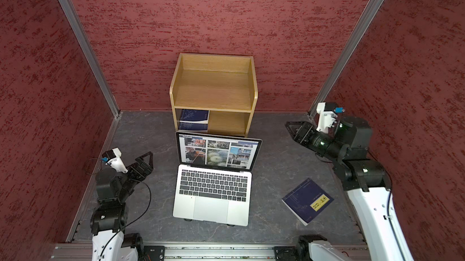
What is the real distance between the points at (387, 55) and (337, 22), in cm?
23.8
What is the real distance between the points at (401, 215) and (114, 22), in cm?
130.8
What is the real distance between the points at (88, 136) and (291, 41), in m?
1.053
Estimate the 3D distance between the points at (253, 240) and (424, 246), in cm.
52.0
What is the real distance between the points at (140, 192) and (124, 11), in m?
0.771
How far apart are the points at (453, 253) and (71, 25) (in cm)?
148.6
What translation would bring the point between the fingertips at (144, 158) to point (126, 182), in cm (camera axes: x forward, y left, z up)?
-12.5, 1.9, -5.8
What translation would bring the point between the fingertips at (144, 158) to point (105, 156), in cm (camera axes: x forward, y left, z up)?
-10.9, 8.9, 2.0
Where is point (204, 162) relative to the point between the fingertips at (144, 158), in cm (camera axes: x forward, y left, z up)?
7.2, -22.1, -2.5
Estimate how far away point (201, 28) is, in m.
0.881
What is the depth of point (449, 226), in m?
0.570
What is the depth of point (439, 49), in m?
0.596
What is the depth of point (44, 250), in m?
0.723
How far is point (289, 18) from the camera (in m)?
0.854
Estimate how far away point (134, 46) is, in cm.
95.2
